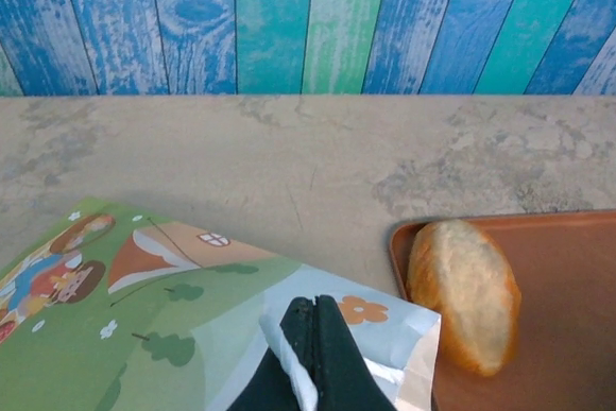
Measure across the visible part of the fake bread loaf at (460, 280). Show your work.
True size ~ 12.8 cm
Endpoints: (424, 227), (510, 355)
Apparent size = sqrt((510 - 424)**2 + (355 - 227)**2) = 154 px
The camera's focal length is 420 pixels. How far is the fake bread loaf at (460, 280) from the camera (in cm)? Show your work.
Depth = focal length * true size / apparent size = 420 * 12.8 / 154 = 34.9 cm
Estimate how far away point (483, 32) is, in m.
0.60
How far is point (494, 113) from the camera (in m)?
0.62
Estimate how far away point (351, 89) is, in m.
0.63
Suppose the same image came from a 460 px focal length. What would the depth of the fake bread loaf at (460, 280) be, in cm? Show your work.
Depth = focal length * true size / apparent size = 460 * 12.8 / 154 = 38.2 cm
